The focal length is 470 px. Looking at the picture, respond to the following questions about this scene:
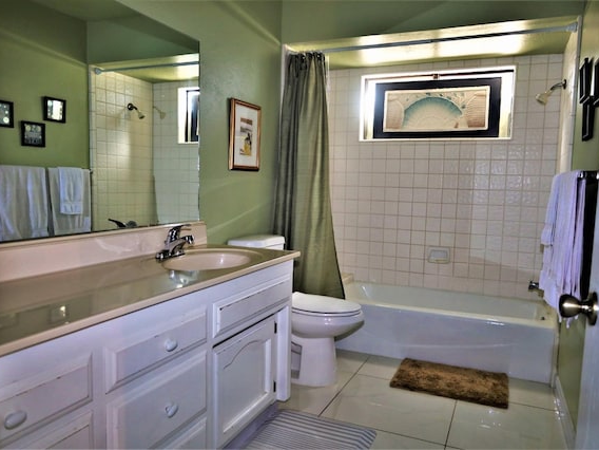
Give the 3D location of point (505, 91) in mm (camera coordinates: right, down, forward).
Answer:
(1565, -1012, 3546)

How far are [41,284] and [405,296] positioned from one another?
2.86 m

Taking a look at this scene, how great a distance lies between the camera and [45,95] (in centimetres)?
170

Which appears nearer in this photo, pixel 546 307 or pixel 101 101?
pixel 101 101

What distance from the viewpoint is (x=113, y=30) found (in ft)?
6.40

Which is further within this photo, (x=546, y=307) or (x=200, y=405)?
(x=546, y=307)

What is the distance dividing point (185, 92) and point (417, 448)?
6.70 feet

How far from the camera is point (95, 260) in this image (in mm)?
1908

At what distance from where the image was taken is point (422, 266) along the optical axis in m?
3.80

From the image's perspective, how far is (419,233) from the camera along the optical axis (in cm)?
378

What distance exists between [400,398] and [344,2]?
248 cm

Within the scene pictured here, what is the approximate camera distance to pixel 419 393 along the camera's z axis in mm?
2676

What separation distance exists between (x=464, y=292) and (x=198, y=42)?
263cm

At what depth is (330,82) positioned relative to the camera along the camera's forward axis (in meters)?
3.96

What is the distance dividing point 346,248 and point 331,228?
2.77ft

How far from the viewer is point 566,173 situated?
6.93ft

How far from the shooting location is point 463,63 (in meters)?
3.57

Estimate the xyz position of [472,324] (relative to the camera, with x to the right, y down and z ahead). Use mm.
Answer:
(1103, 634, 2975)

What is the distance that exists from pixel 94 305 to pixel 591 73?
2.31 m

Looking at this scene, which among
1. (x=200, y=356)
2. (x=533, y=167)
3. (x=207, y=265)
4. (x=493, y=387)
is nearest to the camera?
(x=200, y=356)

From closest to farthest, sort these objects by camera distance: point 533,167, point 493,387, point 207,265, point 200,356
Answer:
point 200,356
point 207,265
point 493,387
point 533,167

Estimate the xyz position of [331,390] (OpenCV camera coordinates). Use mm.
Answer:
(186, 954, 2720)
